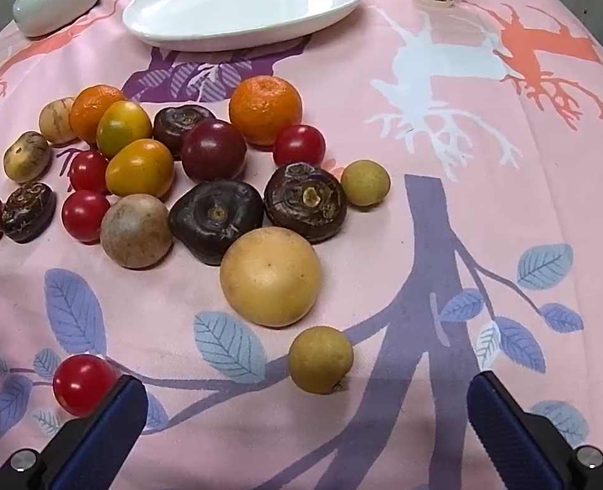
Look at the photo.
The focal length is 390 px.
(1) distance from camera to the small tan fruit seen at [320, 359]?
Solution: 15.2 cm
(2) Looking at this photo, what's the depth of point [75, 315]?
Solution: 18.6 cm
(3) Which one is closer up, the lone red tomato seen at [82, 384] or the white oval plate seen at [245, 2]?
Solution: The lone red tomato
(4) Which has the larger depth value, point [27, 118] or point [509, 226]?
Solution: Point [27, 118]
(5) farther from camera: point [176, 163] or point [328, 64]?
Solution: Point [328, 64]
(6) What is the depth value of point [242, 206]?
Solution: 19.4 cm
